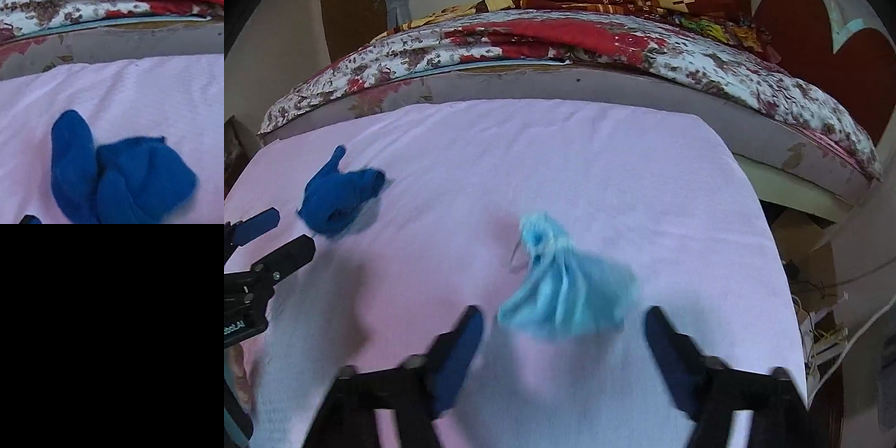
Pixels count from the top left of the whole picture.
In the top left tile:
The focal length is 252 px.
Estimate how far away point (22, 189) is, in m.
0.178
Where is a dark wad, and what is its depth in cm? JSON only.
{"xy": [117, 179], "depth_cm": 12.9}
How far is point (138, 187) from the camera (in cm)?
12.8
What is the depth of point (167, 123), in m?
0.226
